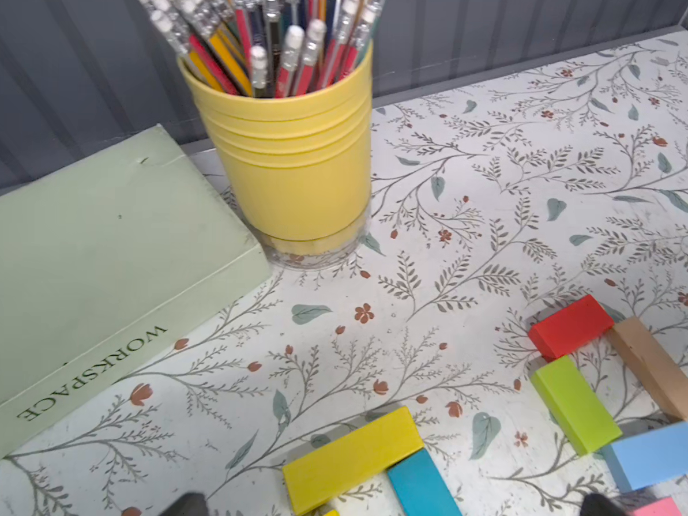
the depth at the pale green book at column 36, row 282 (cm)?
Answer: Approximately 30.9 cm.
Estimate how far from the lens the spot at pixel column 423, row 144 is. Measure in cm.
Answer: Approximately 43.1 cm.
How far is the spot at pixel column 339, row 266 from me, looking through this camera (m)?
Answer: Approximately 0.347 m.
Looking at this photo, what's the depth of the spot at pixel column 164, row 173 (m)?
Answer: Approximately 0.365 m.
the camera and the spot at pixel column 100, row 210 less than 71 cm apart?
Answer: Yep.
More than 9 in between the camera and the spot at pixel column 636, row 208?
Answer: Yep.
